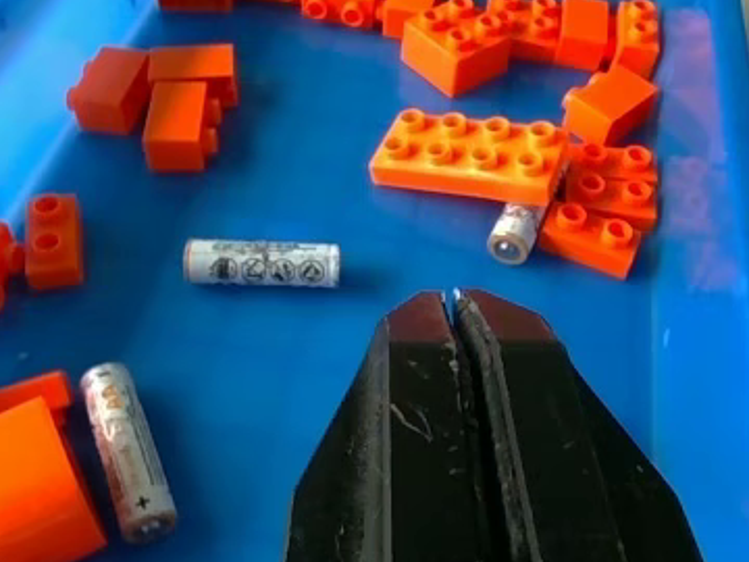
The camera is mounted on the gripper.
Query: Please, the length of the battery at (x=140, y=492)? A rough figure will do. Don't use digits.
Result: Four centimetres
